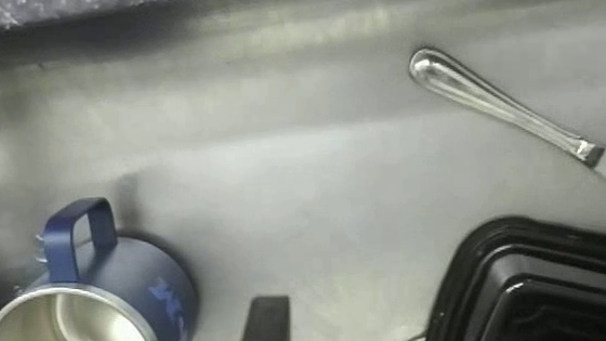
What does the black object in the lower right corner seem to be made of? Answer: It seems to be made of plastic.
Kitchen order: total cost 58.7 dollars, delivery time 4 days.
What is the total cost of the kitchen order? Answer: The total cost is 58.7 dollars.
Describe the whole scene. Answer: The view looks into what appears to be a stainless steel sink. A blue mug lies on its side at the lower left, a shiny utensil handle is at the upper right, and part of a black container is at the lower right. A dark gripper finger pokes in at the bottom edge.
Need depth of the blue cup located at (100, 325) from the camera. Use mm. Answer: 477
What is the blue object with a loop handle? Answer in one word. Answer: Mug
